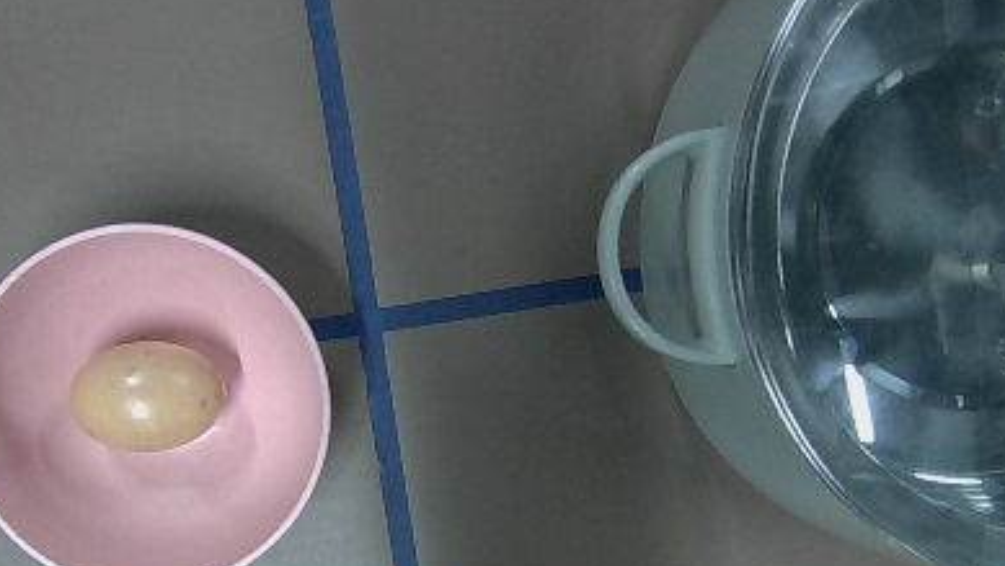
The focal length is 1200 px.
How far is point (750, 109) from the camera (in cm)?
35.4
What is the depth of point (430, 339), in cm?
49.1
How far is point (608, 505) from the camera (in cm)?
50.1
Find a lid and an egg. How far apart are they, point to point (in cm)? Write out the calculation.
Lid: at (993, 202), depth ≈ 45.3 cm
Egg: at (148, 396), depth ≈ 43.8 cm
Gap across the image ≈ 32.5 cm
Depth gap = 45.3 − 43.8 = 1.5 cm
Total distance = √(gap across the image² + depth gap²) = √(32.5² + 1.5²) = 32.5 cm
